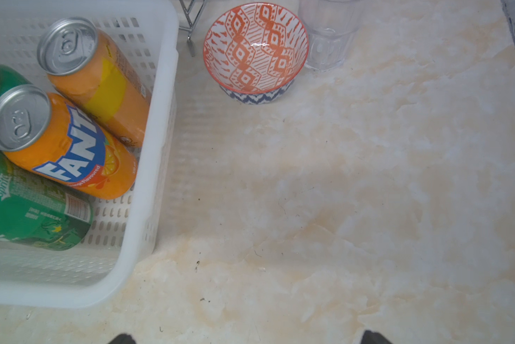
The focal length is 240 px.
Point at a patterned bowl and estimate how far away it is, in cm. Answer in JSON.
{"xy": [255, 49], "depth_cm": 30.2}
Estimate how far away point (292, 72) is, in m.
0.274
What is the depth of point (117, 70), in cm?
21.0
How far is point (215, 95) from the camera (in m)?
0.309
